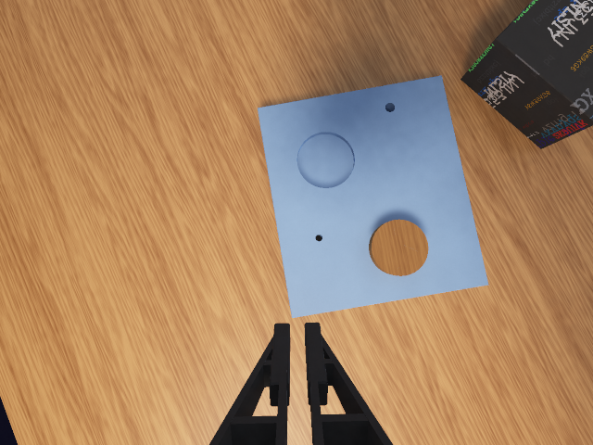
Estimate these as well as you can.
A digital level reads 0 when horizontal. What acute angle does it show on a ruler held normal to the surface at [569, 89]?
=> about 90 deg
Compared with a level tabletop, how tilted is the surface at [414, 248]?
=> about 0 deg
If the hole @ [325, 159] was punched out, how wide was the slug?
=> about 2 in
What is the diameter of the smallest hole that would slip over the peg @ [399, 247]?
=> about 2 in
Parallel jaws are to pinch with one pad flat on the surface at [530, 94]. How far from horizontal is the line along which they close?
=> about 0 deg
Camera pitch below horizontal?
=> about 84 deg
